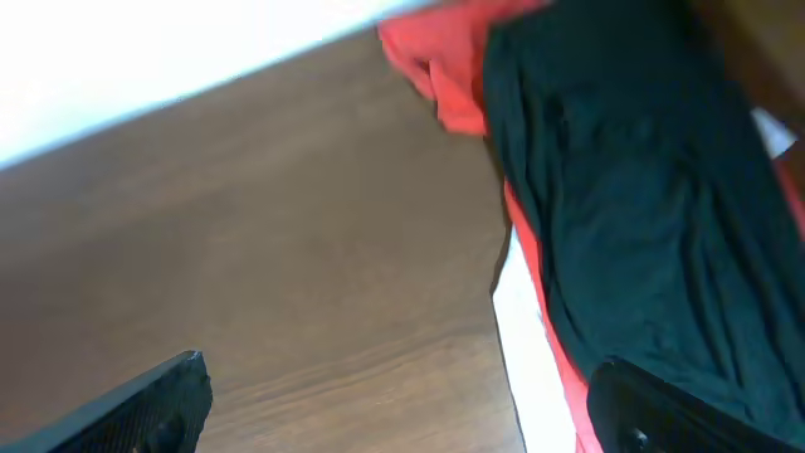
How far must the jaws travel forward to reach the level of the navy garment at [642, 176] in millimetres? No need to be exact. Answer in a sentence.
=> Measured along the approach axis, the fingertips are short of the navy garment at [642, 176] by 347 millimetres.
What left-right shift would put the TCP in line with the navy garment at [642, 176] in millimetres? No need to be exact. Answer in a sentence.
=> Measured left/right from the fingertips, the navy garment at [642, 176] sits 258 millimetres right.
